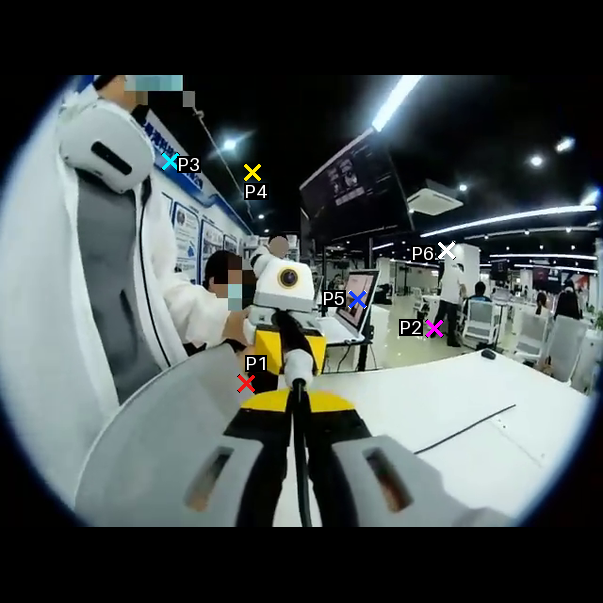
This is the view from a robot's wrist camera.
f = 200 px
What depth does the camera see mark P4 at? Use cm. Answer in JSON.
{"value_cm": 277}
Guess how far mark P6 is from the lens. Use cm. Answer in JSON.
{"value_cm": 473}
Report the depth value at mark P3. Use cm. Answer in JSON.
{"value_cm": 132}
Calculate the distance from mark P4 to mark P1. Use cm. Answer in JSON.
{"value_cm": 342}
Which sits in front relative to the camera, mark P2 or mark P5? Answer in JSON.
{"value": "mark P5"}
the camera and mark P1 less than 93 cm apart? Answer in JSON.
{"value": true}
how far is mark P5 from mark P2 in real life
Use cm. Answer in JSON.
{"value_cm": 343}
